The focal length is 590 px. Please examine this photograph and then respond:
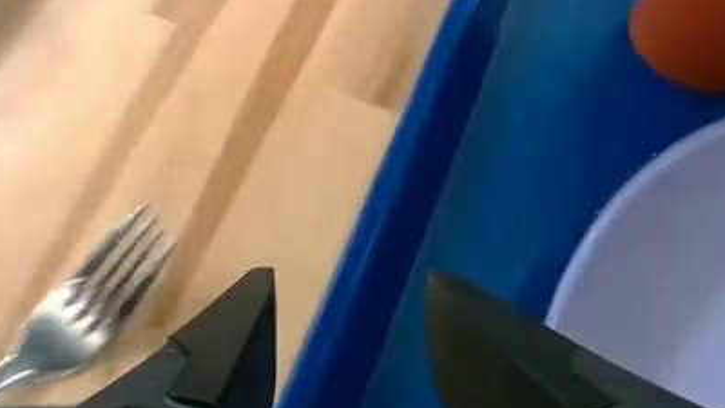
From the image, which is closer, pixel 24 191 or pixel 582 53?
pixel 24 191

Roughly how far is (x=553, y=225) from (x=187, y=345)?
16.1cm

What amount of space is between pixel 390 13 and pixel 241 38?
60 mm

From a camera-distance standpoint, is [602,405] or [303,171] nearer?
[602,405]

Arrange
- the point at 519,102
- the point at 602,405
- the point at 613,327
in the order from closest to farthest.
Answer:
1. the point at 602,405
2. the point at 613,327
3. the point at 519,102

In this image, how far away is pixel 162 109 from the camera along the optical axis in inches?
8.35

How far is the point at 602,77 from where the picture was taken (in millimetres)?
230

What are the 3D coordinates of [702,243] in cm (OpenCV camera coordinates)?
(10.8, 1.3, 19.7)

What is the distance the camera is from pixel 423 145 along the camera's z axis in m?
0.202

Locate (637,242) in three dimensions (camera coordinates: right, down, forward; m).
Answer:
(0.082, 0.011, 0.185)

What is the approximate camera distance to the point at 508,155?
0.216 m

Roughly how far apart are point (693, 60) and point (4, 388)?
0.855ft

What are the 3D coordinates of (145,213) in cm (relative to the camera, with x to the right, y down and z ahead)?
(-7.5, 0.3, 19.8)

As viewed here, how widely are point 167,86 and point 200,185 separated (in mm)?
43

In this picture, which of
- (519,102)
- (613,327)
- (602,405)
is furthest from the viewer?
(519,102)

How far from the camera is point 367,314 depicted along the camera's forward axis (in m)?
0.185

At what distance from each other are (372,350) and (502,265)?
5.3 cm

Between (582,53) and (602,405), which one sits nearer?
(602,405)

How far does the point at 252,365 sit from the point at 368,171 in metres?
0.137

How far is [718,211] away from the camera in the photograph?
0.192 metres

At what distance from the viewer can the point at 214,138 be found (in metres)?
0.209

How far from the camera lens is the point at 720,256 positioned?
0.200 metres

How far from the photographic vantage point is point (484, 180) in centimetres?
21.2
